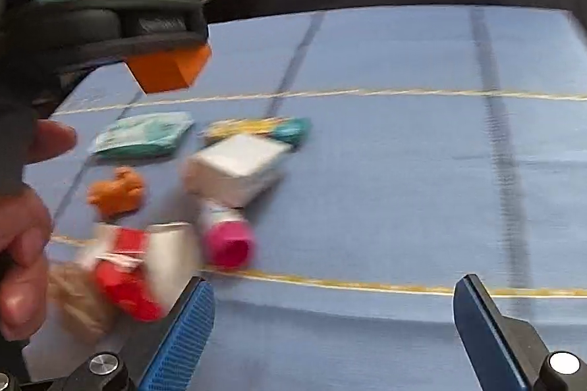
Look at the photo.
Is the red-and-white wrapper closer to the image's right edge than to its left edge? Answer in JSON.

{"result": "no"}

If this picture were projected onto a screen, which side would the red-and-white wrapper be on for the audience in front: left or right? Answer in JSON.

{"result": "left"}

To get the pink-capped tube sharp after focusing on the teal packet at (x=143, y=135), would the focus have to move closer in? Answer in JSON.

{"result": "yes"}

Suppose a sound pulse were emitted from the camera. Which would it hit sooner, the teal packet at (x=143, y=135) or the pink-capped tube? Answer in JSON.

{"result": "the pink-capped tube"}

